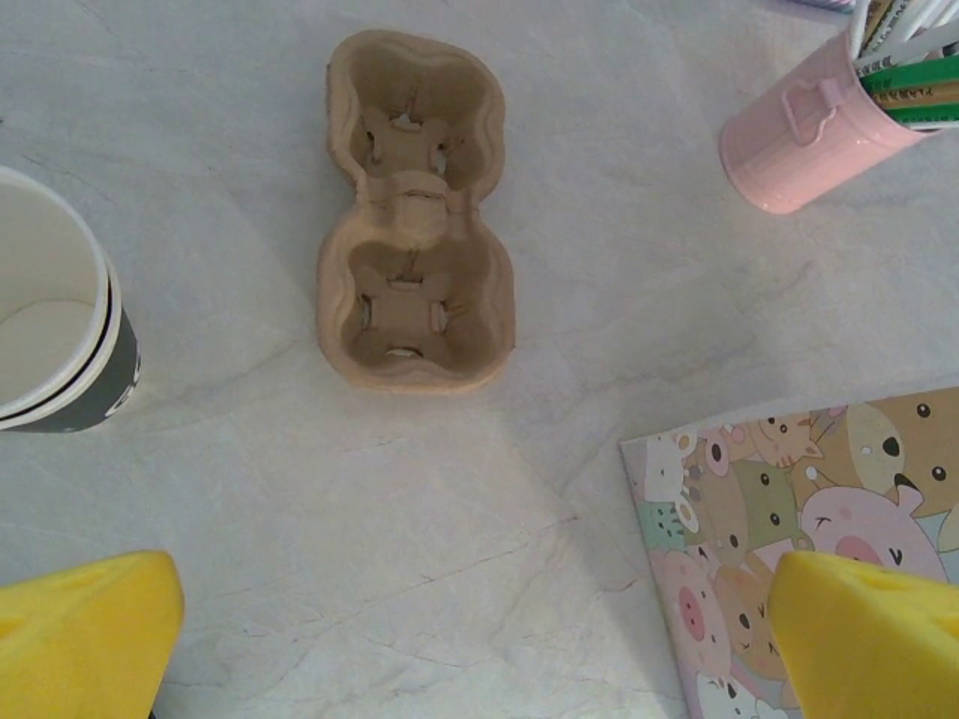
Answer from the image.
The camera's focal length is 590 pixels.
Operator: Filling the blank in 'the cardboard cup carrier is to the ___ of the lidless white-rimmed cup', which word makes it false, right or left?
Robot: left
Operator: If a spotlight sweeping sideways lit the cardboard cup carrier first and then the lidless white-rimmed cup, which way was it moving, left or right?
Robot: left
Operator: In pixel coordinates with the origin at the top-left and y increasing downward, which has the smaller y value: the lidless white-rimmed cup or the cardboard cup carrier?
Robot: the cardboard cup carrier
